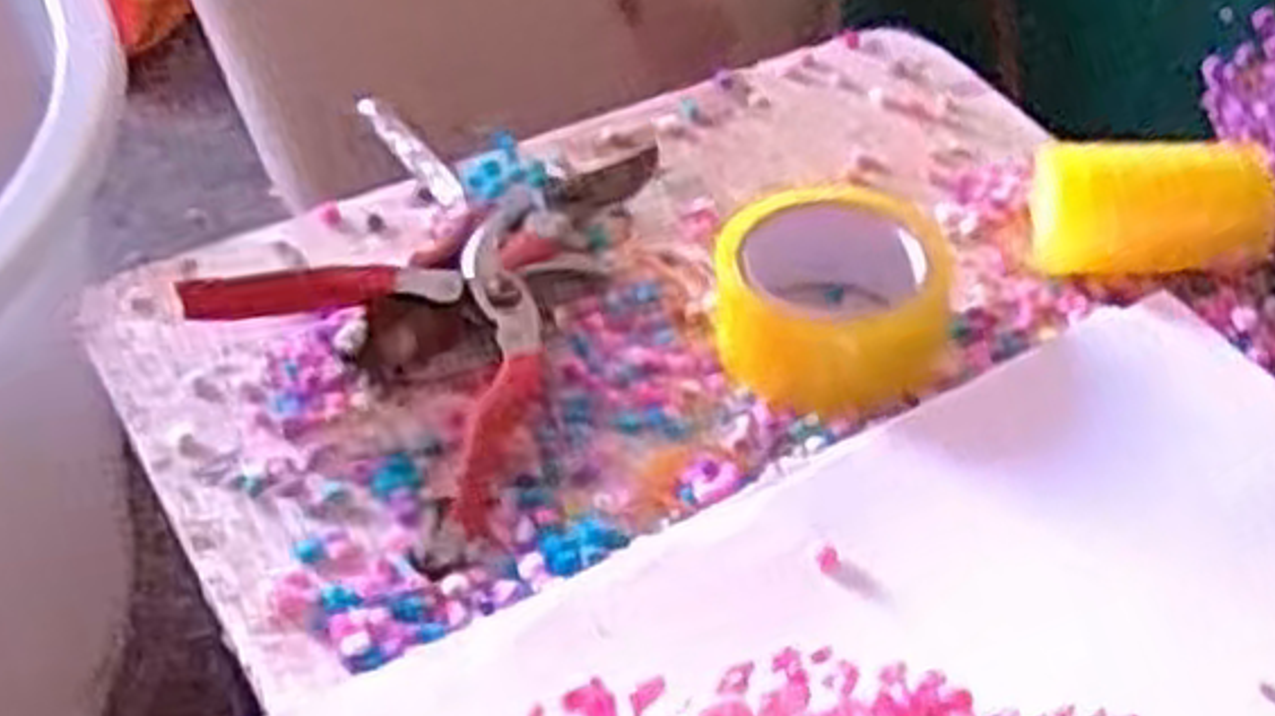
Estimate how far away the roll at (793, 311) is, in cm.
72.5
